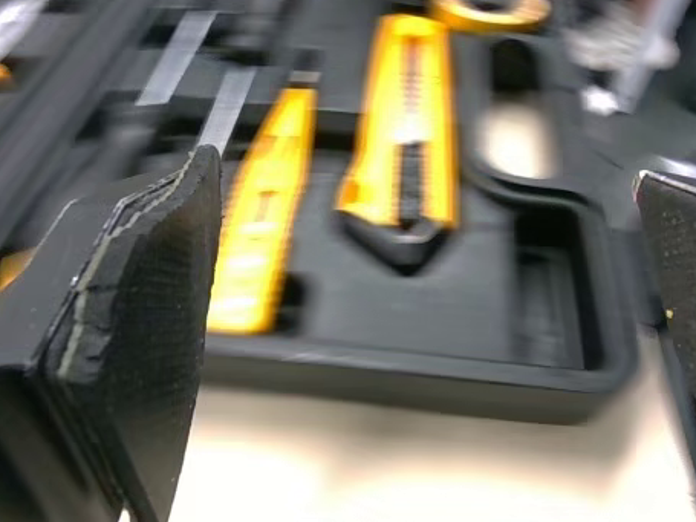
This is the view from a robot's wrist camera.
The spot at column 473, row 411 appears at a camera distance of 16.5 cm.
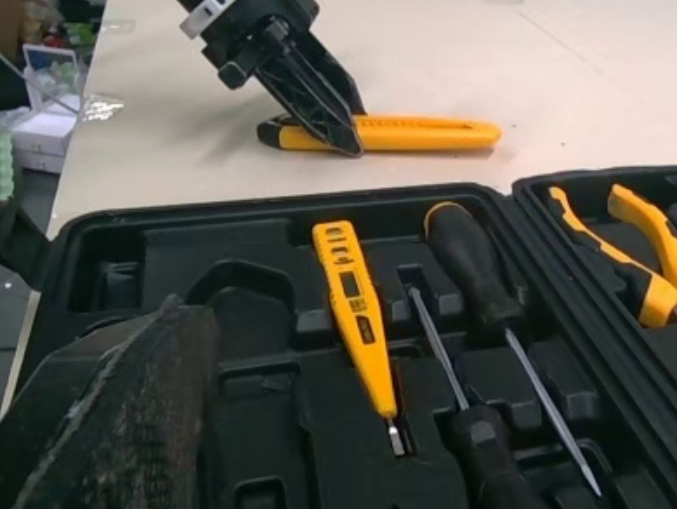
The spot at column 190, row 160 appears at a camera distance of 39.0 cm.
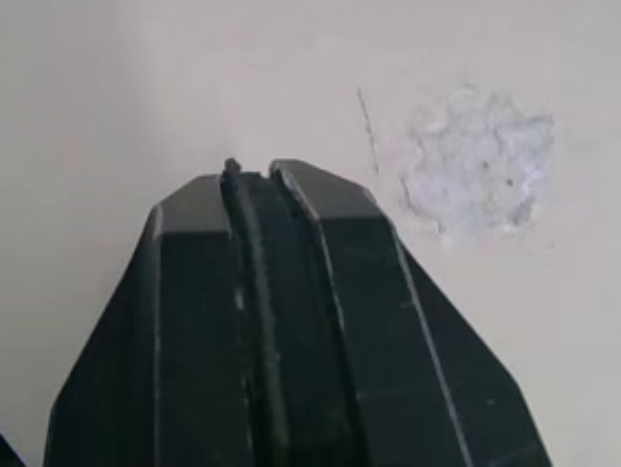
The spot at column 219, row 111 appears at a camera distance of 12.2 cm.
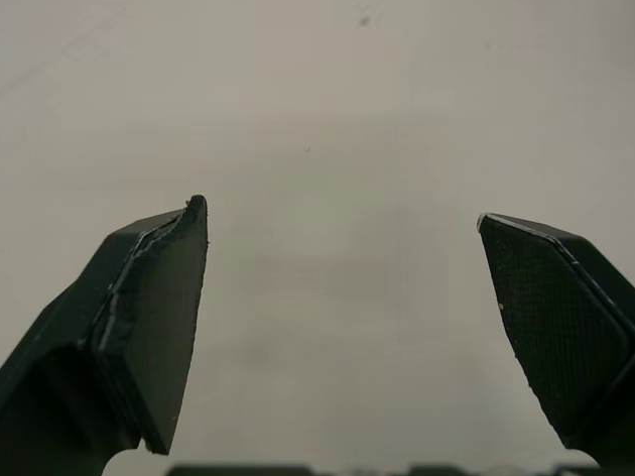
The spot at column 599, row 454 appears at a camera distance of 6.3 cm.
